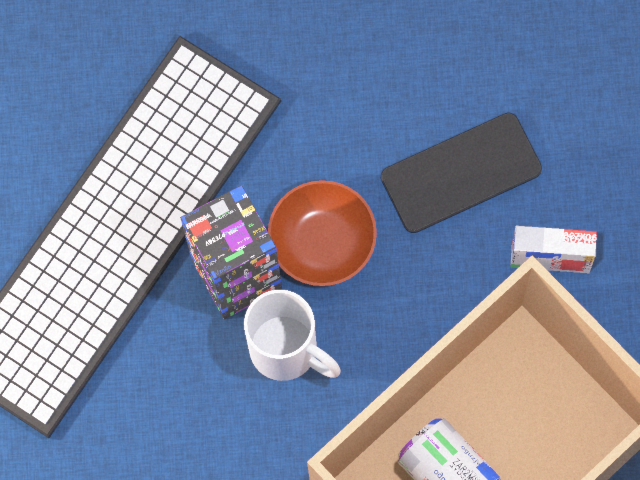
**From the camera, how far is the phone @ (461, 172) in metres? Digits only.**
2.70

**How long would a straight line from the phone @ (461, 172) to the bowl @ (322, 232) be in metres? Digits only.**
0.16

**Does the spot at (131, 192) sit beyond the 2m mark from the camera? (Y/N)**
Y

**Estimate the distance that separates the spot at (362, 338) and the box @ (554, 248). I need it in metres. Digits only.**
0.22

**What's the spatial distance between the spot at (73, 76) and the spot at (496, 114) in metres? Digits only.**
0.45

